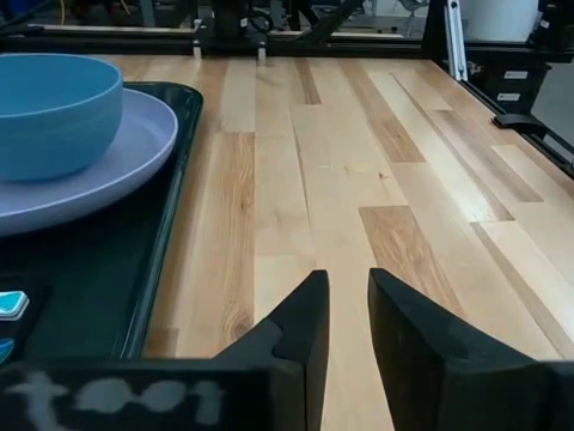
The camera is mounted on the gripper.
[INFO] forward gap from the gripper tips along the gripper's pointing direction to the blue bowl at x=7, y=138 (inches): 6
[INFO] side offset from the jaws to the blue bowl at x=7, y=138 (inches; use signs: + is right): -9
